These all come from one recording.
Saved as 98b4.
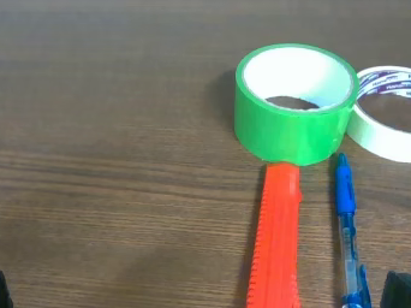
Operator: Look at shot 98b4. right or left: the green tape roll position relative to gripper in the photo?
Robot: right
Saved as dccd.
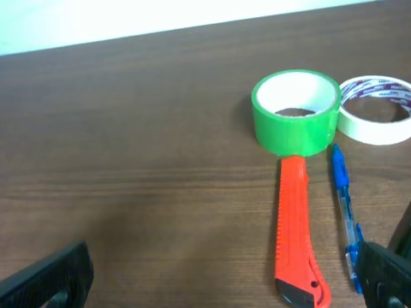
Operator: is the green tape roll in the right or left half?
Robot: right
